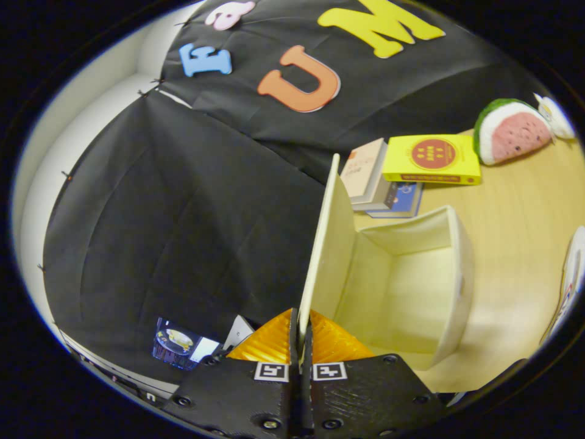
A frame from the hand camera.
3D dist the black cloth wall near (171, 231) to the yellow box near (432, 160) (centimeters) ... 98.1
the black cloth wall near (171, 231) depth estimate (centimeters) ... 73.6
proximity winner the surface at (319, 175) vs the surface at (166, 185) ... surface at (166, 185)
foreground pick, the surface at (428, 117) vs the yellow box near (432, 160) ... yellow box near (432, 160)
the surface at (213, 101) distance from viewpoint (centimeters) ... 75.2
